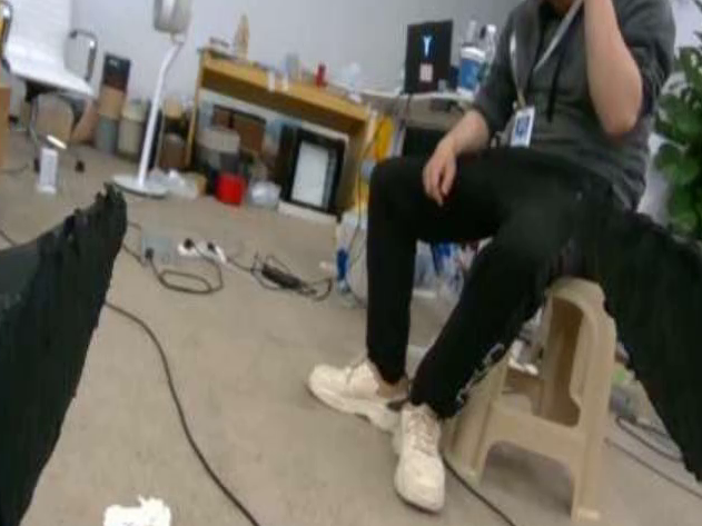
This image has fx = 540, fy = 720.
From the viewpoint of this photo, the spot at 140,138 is 4.12 metres away.
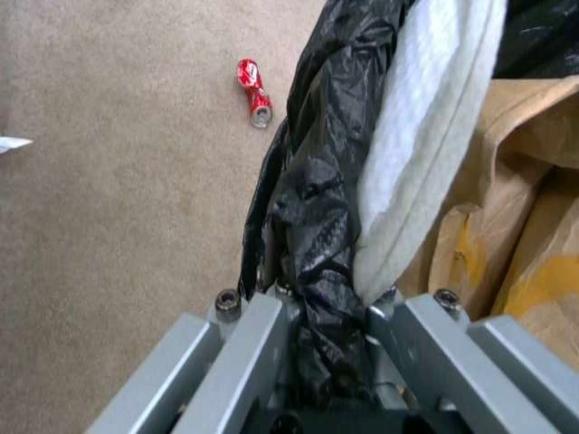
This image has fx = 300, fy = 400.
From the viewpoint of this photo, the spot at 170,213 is 0.53 metres away.
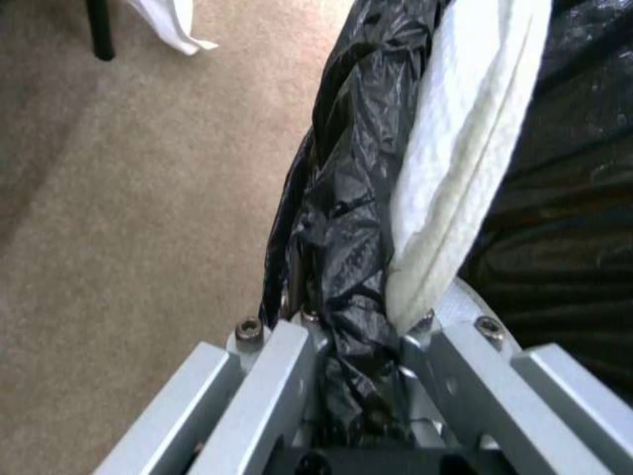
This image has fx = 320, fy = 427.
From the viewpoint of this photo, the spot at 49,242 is 0.37 metres away.
